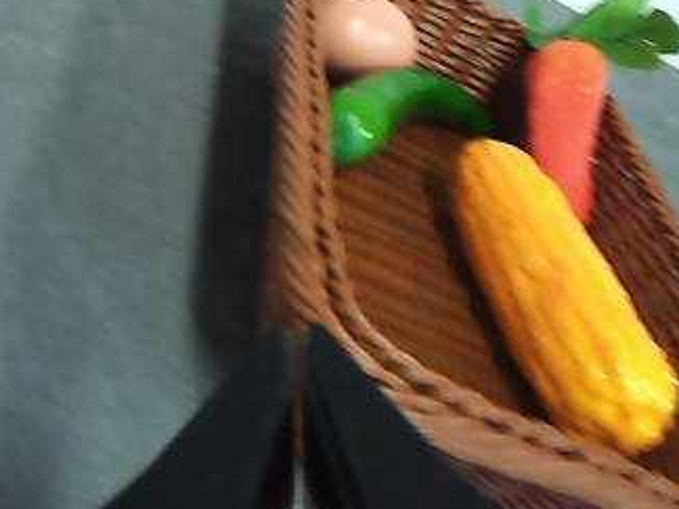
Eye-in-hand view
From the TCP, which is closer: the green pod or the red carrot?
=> The green pod
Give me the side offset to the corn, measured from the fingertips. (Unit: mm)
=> 92 millimeters to the right
